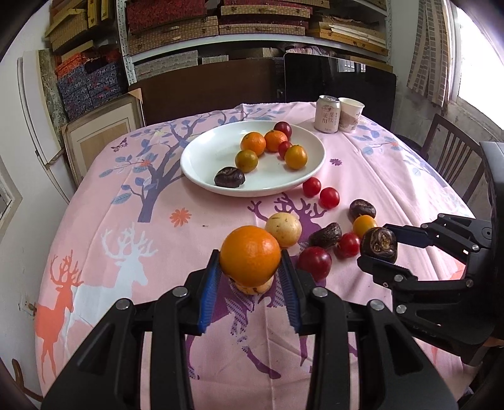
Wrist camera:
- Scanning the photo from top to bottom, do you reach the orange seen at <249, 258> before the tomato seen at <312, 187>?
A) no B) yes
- A) no
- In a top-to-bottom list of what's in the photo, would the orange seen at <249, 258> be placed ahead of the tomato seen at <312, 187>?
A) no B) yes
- A) no
